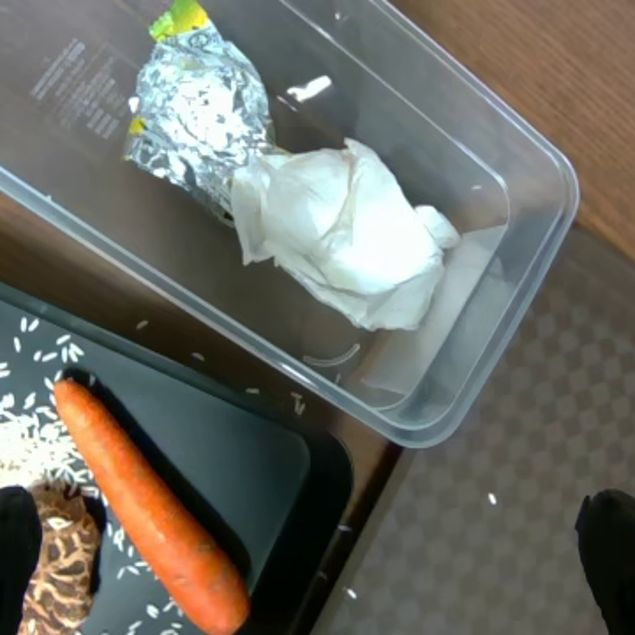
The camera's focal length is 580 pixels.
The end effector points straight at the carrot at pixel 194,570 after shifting 5.2cm left and 13.9cm down.
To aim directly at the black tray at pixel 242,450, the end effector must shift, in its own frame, down.
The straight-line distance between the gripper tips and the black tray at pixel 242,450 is 19.6cm.
